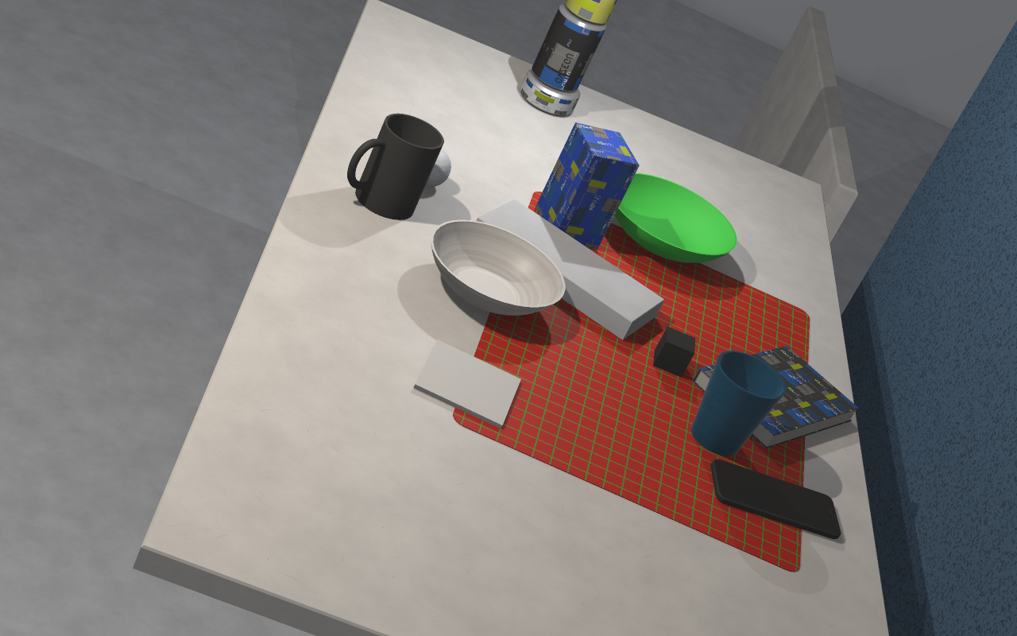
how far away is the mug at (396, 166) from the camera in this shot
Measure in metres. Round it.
2.2m

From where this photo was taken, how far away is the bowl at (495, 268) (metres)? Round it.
2.2m

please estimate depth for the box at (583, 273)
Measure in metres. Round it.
2.3m

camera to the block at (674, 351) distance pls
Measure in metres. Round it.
2.2m

